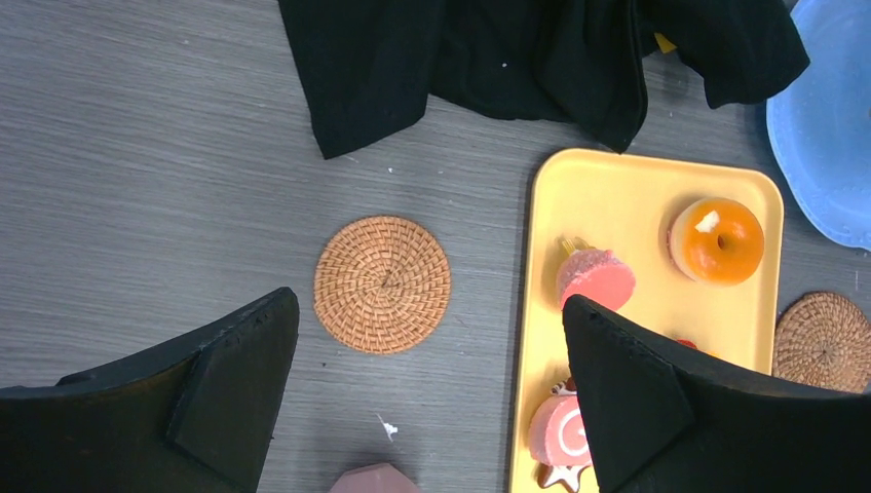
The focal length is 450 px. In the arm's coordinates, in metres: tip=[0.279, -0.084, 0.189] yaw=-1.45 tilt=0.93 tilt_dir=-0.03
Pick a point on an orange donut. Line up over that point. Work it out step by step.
Orange donut: at (715, 235)
Spot straight below the gripper: (384, 284)
Offset right in the picture ≈ 0.244 m
Offset up in the picture ≈ 0.037 m
Picture right, in the arm's axes = (cos(yaw), sin(yaw)) = (cos(-1.45), sin(-1.45)) = (0.121, -0.993)
Picture up, in the arm's axes = (-sin(yaw), cos(yaw)) = (0.993, 0.121)
Move = offset right × picture right + offset up × picture up = 0.244 × (0.121, -0.993) + 0.037 × (0.993, 0.121) = (0.066, -0.238) m
Goal = tip + move = (0.279, -0.084) + (0.066, -0.238) = (0.345, -0.322) m
Length of the move = √(0.066² + (-0.238)²) = 0.247 m
Lined up to begin with (within 0.02 m)? 0.247 ≥ 0.02, so no
